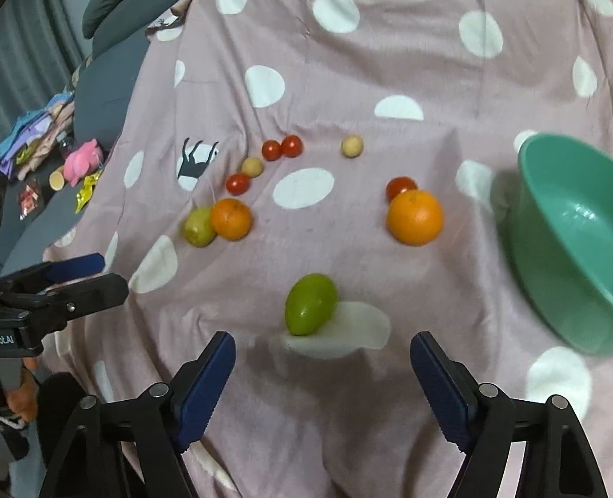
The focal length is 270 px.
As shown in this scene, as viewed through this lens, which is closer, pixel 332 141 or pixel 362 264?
pixel 362 264

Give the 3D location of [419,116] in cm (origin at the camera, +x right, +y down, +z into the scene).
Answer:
(15.4, -18.7, 32.5)

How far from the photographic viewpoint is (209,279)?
0.228 meters

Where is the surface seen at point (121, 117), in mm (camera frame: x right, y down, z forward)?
(-451, -321, 492)

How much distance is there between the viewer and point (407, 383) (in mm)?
122

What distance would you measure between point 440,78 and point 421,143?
125mm

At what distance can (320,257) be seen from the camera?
23.1cm

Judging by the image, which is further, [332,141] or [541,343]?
[332,141]

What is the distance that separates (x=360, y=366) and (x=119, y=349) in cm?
22.5

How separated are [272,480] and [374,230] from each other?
8.29 inches

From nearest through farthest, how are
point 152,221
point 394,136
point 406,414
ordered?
point 406,414
point 394,136
point 152,221

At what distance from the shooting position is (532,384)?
0.118 metres

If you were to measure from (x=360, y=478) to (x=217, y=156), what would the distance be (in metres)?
0.351

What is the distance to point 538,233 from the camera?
0.396 ft

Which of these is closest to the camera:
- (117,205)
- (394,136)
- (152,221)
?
(394,136)

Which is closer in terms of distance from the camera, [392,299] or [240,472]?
[240,472]

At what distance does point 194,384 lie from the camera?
73 mm

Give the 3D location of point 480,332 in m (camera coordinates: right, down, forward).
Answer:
(0.098, 0.047, 0.127)

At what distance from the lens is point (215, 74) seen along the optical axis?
348 mm

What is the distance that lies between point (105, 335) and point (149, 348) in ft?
0.331

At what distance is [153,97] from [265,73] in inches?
9.45

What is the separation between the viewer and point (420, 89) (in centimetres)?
31.3

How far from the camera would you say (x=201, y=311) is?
0.183 metres
